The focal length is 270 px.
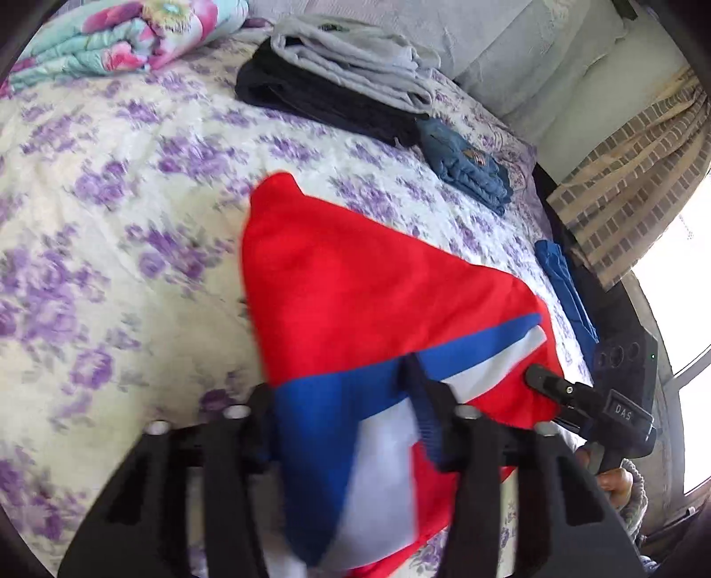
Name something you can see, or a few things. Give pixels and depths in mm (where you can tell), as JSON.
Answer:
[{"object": "floral bedspread", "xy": [111, 267]}, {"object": "black garment", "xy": [320, 102], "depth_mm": 279}]

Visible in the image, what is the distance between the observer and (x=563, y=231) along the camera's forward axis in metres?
0.64

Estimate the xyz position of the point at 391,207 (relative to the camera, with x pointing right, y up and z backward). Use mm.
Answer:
(39, 83, -257)

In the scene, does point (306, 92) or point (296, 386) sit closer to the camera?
point (296, 386)

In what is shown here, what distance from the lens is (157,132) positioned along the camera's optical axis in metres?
0.15

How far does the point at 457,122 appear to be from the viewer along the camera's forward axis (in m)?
0.55

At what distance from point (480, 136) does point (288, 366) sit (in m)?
0.75

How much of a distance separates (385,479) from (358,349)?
0.191 feet

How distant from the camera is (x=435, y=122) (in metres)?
0.45

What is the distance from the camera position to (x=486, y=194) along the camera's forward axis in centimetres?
46.0

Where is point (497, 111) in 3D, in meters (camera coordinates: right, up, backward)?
(0.483, 0.598, -0.659)

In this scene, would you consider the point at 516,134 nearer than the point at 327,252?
No

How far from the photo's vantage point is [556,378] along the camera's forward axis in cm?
15.3

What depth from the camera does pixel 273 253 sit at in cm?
12.9

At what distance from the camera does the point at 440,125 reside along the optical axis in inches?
17.75

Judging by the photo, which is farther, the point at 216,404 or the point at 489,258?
the point at 489,258

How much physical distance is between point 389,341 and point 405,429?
1.62 inches

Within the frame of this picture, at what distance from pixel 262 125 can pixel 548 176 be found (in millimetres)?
1013
